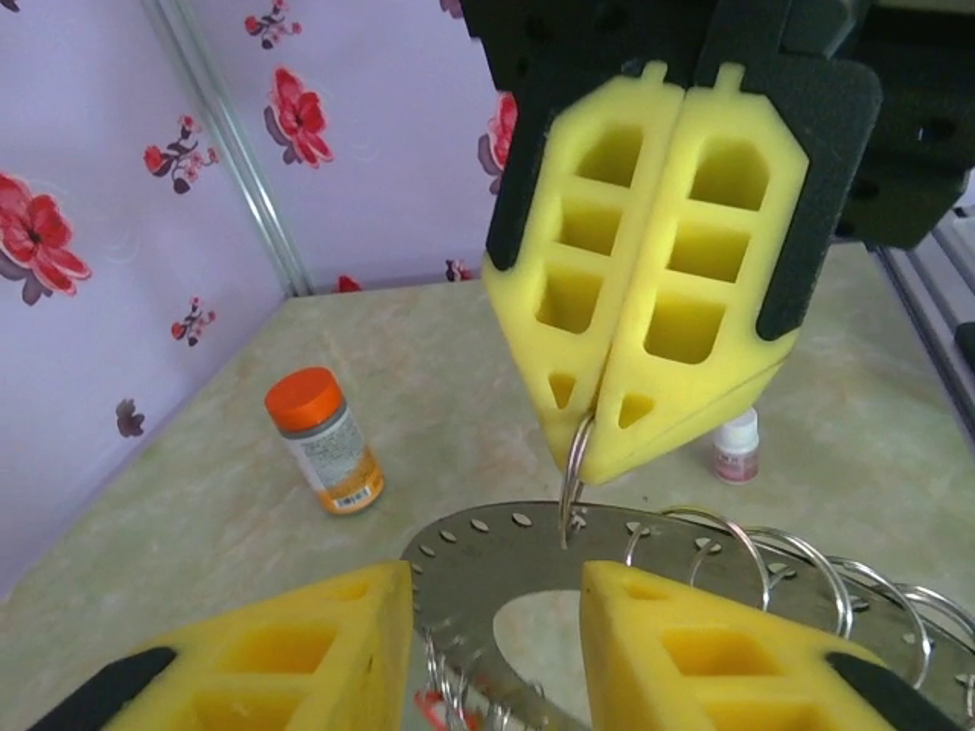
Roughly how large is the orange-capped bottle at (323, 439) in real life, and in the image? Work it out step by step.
True size ~ 11.5 cm
Endpoints: (291, 374), (359, 510)
Apparent size = sqrt((359 - 291)**2 + (510 - 374)**2) = 152 px
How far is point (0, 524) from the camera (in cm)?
51.2
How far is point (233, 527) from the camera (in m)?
0.485
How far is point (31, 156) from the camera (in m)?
0.549
